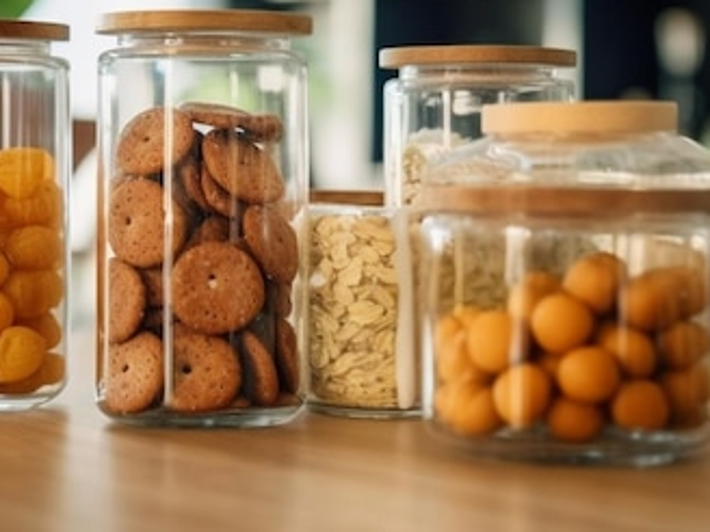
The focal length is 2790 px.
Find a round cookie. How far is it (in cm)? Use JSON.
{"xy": [237, 120], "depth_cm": 133.9}
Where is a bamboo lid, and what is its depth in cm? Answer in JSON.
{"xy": [475, 55], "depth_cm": 141.7}
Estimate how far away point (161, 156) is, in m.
1.335
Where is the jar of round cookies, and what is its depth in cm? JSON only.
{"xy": [200, 217], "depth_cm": 133.3}
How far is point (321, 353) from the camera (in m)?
1.391
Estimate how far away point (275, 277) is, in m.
1.331
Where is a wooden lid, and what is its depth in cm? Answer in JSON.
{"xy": [204, 20], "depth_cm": 134.8}
